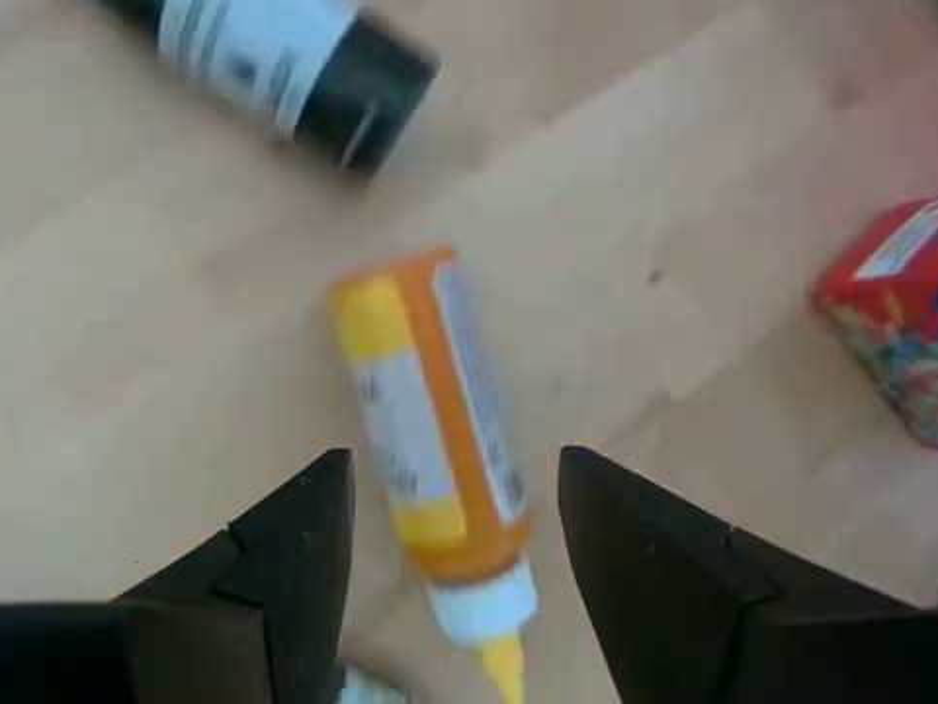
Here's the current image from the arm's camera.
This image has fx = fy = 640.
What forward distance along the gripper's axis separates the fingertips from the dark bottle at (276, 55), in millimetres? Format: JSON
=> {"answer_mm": 52}
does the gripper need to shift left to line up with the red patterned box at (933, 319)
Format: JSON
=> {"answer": false}
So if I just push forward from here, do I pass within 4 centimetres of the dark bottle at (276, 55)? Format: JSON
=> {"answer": false}
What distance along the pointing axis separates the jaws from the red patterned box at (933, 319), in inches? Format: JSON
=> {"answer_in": 2.5}
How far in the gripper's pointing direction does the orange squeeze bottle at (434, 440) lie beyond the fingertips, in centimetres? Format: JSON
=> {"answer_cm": 2.9}
